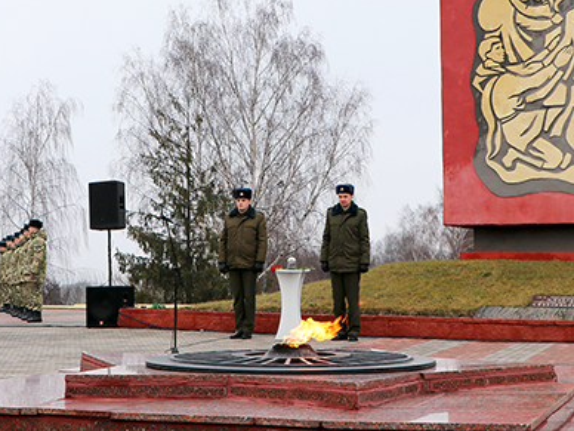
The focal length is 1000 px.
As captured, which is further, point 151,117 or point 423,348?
point 151,117

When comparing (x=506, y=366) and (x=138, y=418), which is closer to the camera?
(x=138, y=418)

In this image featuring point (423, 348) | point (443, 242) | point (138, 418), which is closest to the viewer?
point (138, 418)

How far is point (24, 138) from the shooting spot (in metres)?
37.4

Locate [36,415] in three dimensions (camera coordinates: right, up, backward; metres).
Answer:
(-1.33, -1.06, -5.37)

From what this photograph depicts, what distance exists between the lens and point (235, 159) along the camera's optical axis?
31.8 meters

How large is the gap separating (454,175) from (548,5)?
370cm

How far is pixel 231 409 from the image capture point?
5.16m

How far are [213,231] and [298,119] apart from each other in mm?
5507

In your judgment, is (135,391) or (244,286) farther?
(244,286)

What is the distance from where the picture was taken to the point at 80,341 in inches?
585

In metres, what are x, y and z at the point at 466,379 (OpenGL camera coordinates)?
(1.10, -1.01, -6.18)

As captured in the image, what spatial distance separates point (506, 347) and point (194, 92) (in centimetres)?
2040

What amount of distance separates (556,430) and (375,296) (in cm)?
1161

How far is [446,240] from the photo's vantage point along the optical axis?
7062 cm

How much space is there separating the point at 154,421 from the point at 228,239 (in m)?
8.58

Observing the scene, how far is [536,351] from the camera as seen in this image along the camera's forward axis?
1251 cm

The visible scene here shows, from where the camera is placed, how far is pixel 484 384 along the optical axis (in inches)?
248

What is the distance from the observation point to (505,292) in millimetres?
16634

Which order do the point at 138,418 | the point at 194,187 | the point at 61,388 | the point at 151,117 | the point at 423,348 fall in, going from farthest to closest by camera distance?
the point at 151,117
the point at 194,187
the point at 423,348
the point at 61,388
the point at 138,418

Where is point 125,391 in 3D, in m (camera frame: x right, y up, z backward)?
(-0.93, -1.00, -5.78)

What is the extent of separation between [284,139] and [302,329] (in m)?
25.4

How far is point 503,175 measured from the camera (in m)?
19.0
